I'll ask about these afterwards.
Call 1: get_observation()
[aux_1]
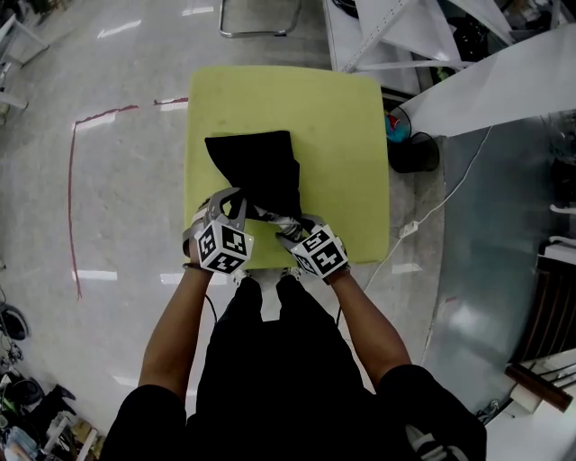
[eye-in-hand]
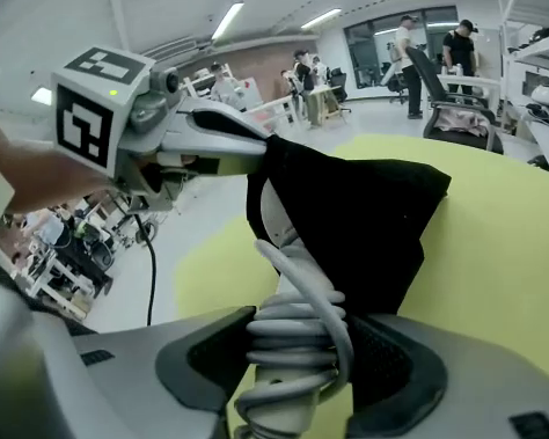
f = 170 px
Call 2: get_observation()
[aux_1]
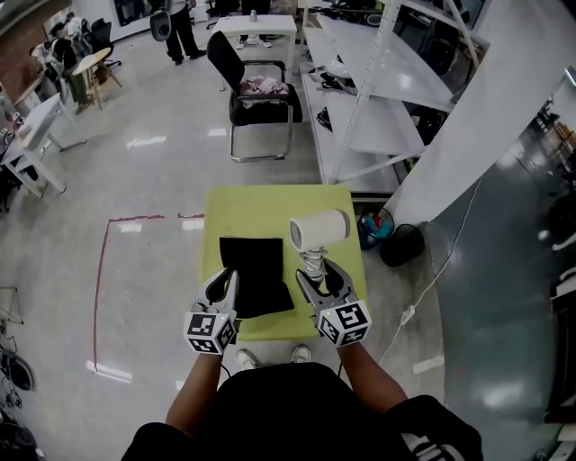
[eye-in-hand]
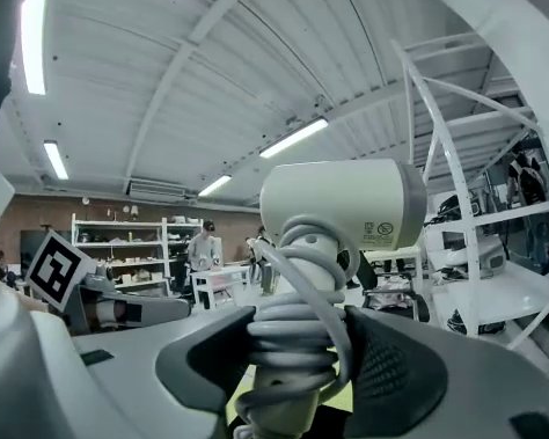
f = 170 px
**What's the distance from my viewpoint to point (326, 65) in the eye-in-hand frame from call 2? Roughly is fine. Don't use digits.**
One hundred fifty-two centimetres.

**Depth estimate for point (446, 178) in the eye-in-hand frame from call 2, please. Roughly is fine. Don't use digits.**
One hundred eight centimetres.

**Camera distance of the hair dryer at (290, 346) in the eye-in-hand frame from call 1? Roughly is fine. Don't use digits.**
Seven centimetres.

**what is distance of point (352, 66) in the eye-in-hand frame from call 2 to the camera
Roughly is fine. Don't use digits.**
One hundred fifty centimetres.

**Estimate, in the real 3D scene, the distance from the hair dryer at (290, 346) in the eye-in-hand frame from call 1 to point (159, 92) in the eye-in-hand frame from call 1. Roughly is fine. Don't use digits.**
Twenty centimetres.

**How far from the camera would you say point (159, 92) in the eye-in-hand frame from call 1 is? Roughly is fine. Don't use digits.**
Twelve centimetres.

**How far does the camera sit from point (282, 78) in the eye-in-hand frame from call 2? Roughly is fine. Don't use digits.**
One hundred seventy-two centimetres.

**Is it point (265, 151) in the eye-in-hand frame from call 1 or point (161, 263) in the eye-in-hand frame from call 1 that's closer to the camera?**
Point (265, 151) in the eye-in-hand frame from call 1.

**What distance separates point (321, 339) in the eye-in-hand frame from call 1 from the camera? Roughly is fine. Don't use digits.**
Seven centimetres.

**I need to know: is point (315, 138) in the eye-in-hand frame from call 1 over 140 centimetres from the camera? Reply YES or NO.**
YES.

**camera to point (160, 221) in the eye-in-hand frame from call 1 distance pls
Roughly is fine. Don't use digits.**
Two hundred forty-seven centimetres.

